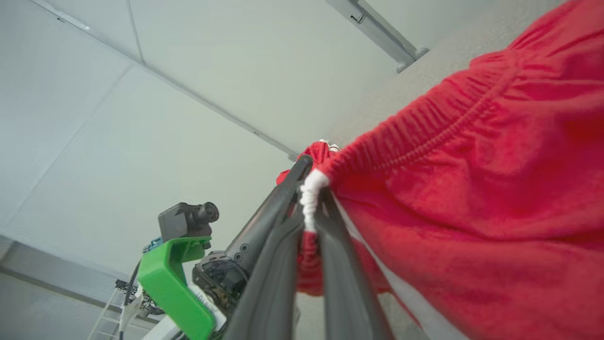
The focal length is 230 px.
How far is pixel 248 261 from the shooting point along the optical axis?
13.8 cm

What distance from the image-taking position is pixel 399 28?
627 millimetres

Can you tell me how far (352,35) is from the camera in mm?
682

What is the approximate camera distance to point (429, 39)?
0.621 m

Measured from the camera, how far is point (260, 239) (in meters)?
0.141

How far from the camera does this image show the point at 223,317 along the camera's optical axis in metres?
0.121

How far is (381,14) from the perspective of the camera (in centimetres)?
61.3

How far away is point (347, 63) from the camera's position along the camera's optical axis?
0.762 metres

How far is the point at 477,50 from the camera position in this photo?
10.60 inches

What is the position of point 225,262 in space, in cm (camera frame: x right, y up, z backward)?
(-4.5, -5.5, -13.6)

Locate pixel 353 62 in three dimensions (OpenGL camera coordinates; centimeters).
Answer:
(16.2, 34.3, -75.0)

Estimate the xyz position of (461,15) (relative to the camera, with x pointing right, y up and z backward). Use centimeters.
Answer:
(37.7, 36.4, -54.1)
